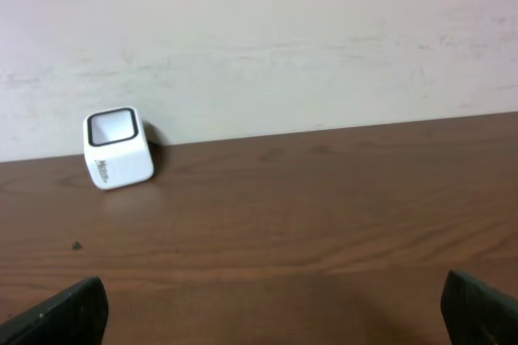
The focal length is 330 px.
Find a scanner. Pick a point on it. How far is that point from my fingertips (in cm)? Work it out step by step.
Where the fingertips would meet: at (268, 304), depth ≈ 9.5 cm
Scanner: at (117, 151), depth ≈ 46.6 cm
Ahead = object depth − fingertip depth = 46.6 − 9.5 = 37.1 cm
Right of the fingertips ≈ -21.4 cm
Down from the fingertips ≈ -8.0 cm
Total distance = √(ahead² + right² + down²) = √(37.1² + (-21.4)² + (-8.0)²) = 43.6 cm
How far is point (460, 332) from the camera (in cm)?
8.6
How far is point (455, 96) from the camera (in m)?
0.577
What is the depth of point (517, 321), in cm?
6.7
